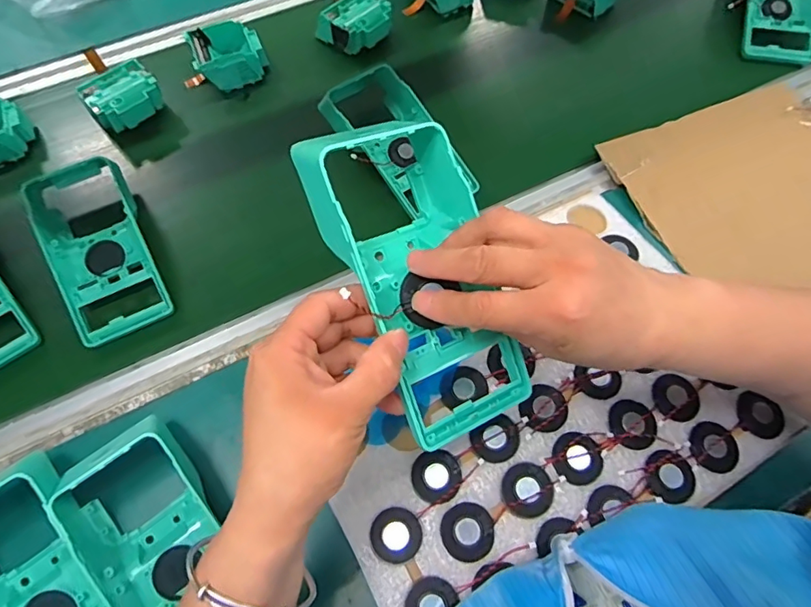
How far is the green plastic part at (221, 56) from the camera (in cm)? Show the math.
Edge pixels: (192, 66), (262, 45)
True size ≈ 8.7 cm
Size in the image = √((262 − 192)² + (66 − 45)²) = 73 px
Focal length ≈ 510 px
Distance from the camera = focal length × true size / size in the image = 510 × 8.7 / 73 = 60.8 cm
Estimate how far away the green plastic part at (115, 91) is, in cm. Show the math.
Edge pixels: (91, 114), (156, 79)
True size ≈ 8.3 cm
Size in the image = √((156 − 91)² + (114 − 79)²) = 74 px
Distance from the camera = focal length × true size / size in the image = 510 × 8.3 / 74 = 57.2 cm
